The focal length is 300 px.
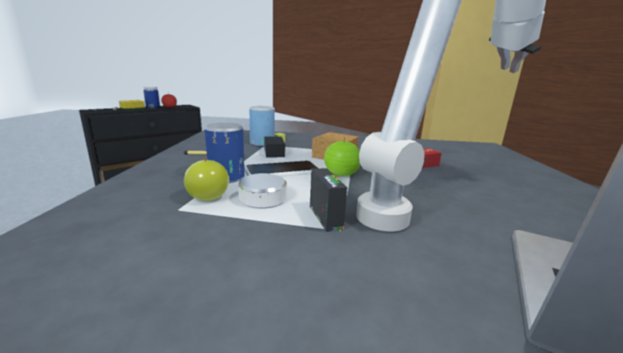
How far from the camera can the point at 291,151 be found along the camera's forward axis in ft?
2.80

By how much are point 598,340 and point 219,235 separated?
1.328 feet

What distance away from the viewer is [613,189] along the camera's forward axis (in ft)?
0.62

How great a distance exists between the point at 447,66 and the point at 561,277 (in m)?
1.58

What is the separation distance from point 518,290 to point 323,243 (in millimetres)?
233

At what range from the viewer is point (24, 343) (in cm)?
25.5

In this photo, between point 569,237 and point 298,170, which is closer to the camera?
point 569,237

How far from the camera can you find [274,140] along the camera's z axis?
0.81 metres

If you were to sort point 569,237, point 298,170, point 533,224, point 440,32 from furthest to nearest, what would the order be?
point 298,170
point 533,224
point 569,237
point 440,32

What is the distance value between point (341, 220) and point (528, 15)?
1.393ft

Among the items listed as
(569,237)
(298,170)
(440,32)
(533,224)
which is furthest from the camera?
(298,170)

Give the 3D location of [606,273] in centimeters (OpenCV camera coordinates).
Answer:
(20.9, 6.8, 21.5)

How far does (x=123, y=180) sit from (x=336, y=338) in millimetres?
533

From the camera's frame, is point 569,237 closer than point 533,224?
Yes

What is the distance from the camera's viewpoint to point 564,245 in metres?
0.42

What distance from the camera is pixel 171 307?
0.30 m

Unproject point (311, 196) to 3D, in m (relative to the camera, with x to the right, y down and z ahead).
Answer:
(-0.001, 0.034, 0.510)

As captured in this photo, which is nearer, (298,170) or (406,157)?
(406,157)

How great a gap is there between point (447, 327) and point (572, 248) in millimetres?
129

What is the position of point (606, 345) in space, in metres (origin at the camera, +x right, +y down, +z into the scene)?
(0.233, 0.133, 0.240)

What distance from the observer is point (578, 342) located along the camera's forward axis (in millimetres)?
250

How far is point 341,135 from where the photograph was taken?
2.731 ft

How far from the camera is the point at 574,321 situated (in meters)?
0.24
